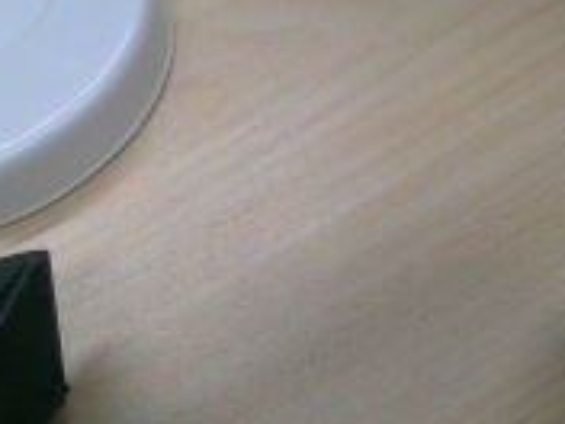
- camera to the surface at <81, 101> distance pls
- 4.5 inches
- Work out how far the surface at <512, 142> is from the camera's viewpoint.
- 4.8 inches
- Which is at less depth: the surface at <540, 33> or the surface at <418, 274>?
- The surface at <418, 274>
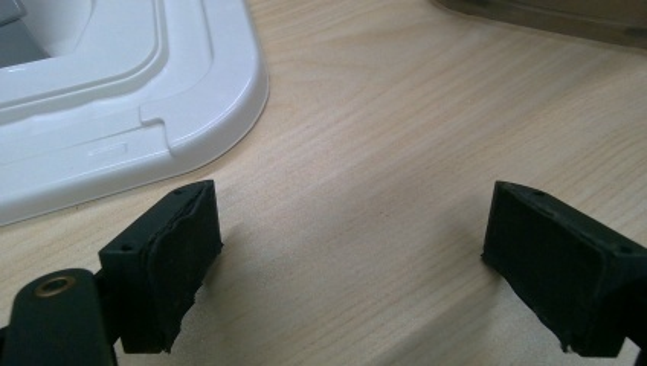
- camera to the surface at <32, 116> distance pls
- 4.7 inches
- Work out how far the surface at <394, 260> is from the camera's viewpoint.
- 4.0 inches
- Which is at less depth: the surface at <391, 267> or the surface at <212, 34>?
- The surface at <391, 267>
